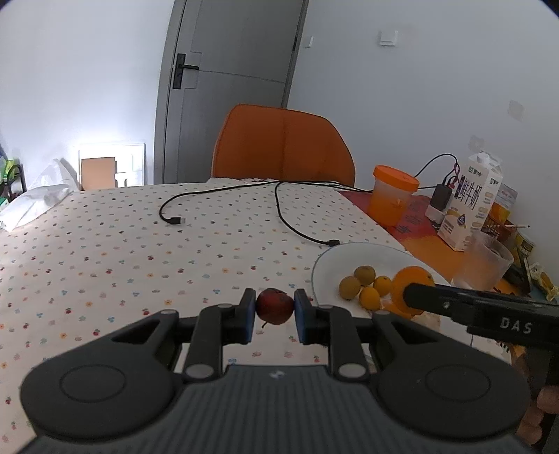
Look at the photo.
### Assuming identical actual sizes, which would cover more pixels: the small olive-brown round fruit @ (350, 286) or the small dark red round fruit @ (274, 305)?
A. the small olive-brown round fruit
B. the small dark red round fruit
B.

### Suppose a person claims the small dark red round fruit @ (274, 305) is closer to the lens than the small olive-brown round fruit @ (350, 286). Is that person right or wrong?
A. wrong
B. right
B.

